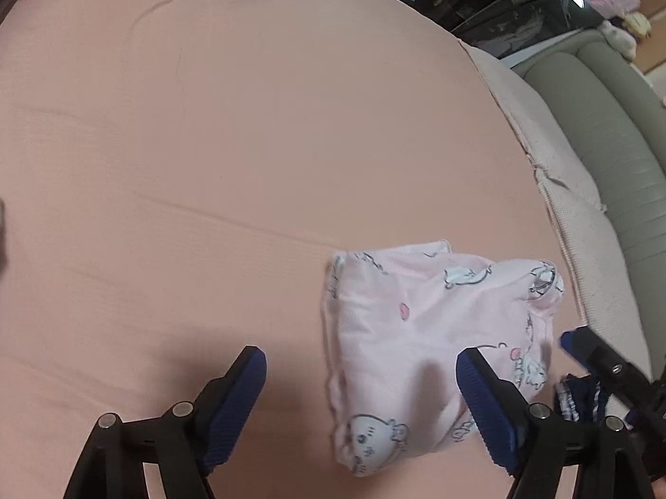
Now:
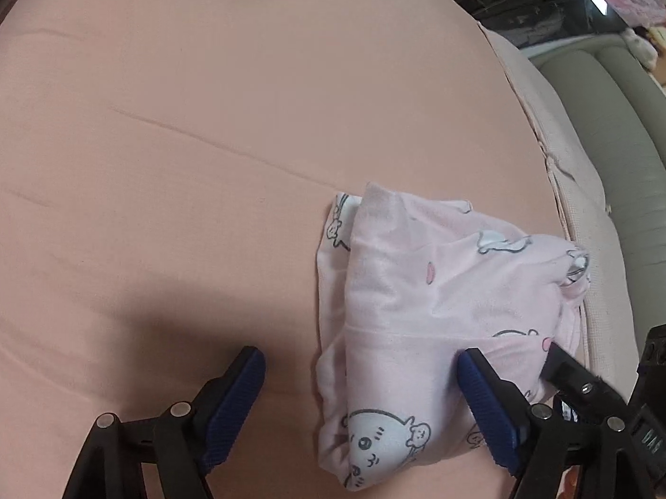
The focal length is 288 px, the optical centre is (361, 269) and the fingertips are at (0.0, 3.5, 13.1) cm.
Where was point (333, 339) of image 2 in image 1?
[337, 366]
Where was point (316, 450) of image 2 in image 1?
[333, 448]
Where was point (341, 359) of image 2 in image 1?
[343, 380]
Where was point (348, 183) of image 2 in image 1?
[345, 242]
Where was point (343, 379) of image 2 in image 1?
[345, 395]
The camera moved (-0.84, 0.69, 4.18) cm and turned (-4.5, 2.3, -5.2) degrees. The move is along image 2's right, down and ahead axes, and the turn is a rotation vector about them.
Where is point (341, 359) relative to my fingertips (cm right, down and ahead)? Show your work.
Same point in image 1: (343, 380)
Lens distortion: too large to triangulate
Estimated depth ≈ 13.7 cm
Right of the camera = (x − centre x) × depth ÷ focal length = (341 − 361) × 13.7 ÷ 288 = -1.0 cm
Down from the camera = (y − centre y) × depth ÷ focal length = (359 − 269) × 13.7 ÷ 288 = 4.3 cm
Offset = (right, down, depth) − fingertips = (-1.0, 4.3, 13.7) − (0.0, 3.5, 13.1) = (-1.0, 0.8, 0.6) cm
Is that point where the fingertips would close? maybe
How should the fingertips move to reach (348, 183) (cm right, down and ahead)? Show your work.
Same point in image 1: (345, 242)
Lens distortion: too large to triangulate
Estimated depth ≈ 19.0 cm
Right of the camera ≈ -0.9 cm
Down from the camera ≈ -5.9 cm
Offset = (right, down, depth) − fingertips = (-0.9, -5.9, 19.0) − (0.0, 3.5, 13.1) = (-0.9, -9.4, 5.9) cm
Is that point where the fingertips would close? no
